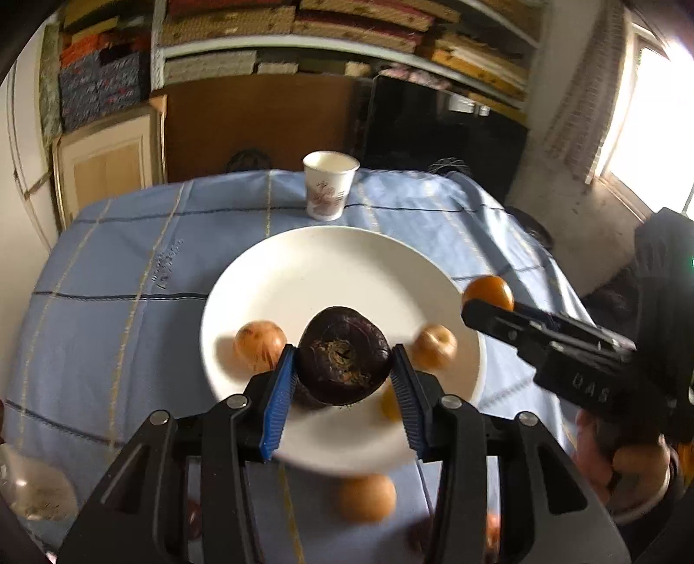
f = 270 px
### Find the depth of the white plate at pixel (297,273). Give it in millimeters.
Around 287 millimeters.

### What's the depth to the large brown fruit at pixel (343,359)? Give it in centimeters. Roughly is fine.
Around 11 centimeters.

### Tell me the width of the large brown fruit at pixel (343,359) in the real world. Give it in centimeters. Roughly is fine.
Around 4 centimeters.

